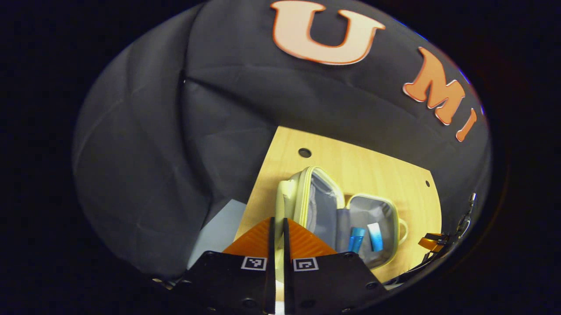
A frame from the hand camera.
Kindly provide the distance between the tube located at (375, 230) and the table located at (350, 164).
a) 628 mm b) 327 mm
b)

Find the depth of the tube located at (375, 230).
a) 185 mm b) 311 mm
b)

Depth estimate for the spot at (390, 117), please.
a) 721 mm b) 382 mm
b)

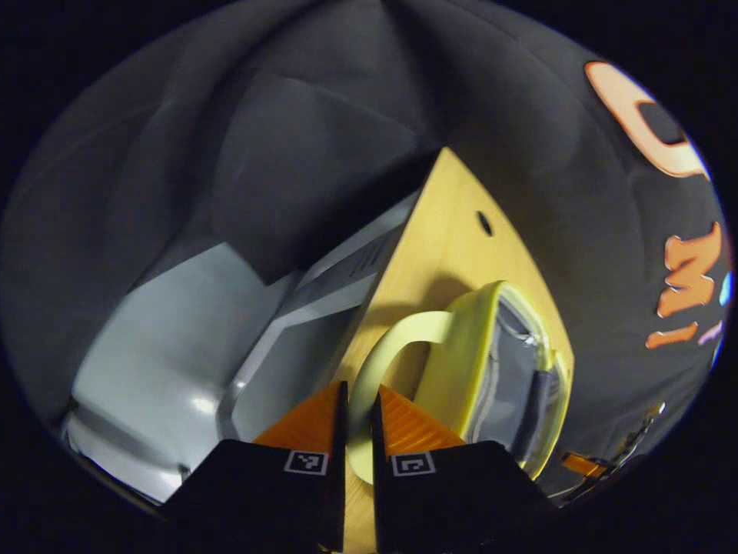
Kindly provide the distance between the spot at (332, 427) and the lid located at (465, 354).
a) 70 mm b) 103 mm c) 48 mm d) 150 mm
b)

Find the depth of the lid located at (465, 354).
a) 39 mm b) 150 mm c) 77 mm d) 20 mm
b)

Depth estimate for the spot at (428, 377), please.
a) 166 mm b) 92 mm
a)

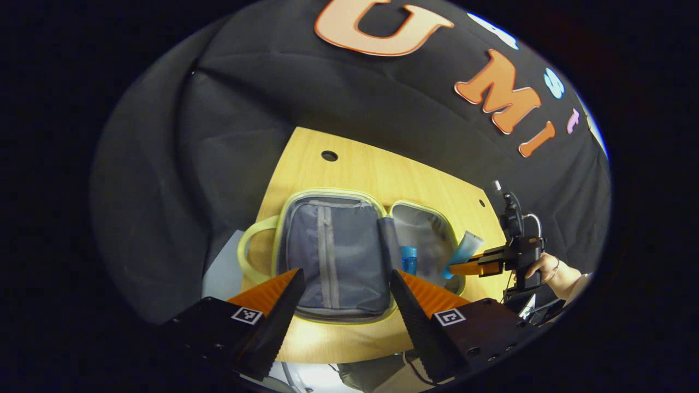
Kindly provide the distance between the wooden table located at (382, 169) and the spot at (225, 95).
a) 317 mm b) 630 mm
b)

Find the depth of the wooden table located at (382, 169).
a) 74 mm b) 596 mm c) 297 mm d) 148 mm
b)

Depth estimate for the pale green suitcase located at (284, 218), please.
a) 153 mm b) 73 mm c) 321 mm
c)

